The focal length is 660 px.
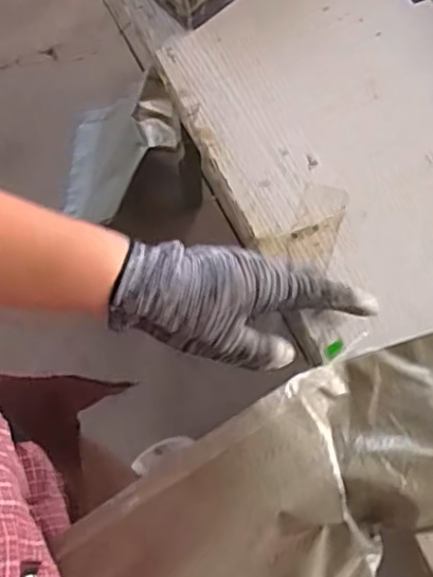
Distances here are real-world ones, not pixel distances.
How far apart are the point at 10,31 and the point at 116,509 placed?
1.626 m

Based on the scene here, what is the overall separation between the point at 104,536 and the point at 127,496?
1.11 inches

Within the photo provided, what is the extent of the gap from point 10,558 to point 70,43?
165.8 centimetres

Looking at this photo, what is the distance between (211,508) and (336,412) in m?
0.108

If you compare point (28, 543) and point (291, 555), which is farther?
point (291, 555)

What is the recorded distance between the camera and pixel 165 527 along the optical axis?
1.396 feet

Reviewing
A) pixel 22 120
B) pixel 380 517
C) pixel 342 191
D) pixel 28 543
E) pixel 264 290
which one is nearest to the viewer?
pixel 28 543

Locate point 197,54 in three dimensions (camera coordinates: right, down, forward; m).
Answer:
(-0.020, -0.245, 0.681)

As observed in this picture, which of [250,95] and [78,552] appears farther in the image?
[250,95]

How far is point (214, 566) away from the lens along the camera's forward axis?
1.383 feet

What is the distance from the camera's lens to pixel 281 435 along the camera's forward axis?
42.8 cm

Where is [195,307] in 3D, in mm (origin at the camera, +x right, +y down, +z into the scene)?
(-13, 11, 406)

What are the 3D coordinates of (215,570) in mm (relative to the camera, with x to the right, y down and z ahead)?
(-1, 175, 422)

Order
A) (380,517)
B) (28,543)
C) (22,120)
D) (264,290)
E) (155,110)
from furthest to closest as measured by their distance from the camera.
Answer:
(22,120), (155,110), (380,517), (264,290), (28,543)

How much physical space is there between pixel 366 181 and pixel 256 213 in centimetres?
11.0

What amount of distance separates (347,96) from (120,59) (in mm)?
1216

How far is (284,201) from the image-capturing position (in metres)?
0.628

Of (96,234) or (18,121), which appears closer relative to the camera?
(96,234)

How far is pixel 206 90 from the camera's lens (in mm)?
666

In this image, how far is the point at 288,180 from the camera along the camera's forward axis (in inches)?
24.94

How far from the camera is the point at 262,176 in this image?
0.635 meters

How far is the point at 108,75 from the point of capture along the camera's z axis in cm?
171.9

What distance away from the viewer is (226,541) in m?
0.421
